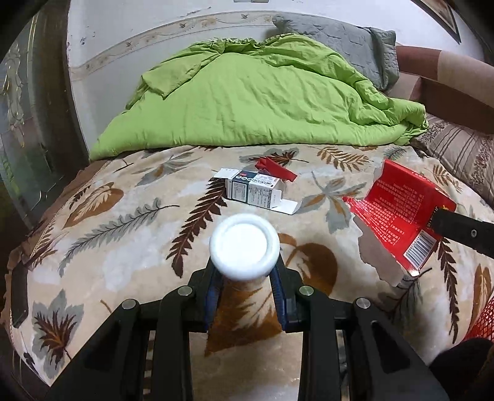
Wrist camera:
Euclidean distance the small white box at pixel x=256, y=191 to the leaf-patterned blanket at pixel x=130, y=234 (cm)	20.4
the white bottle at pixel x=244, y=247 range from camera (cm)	7.7
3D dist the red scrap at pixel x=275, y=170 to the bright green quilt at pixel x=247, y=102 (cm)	34.9
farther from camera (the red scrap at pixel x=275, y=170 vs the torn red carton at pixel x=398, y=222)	red scrap
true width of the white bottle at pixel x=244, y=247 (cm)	2.9
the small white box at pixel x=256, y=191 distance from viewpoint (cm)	28.2
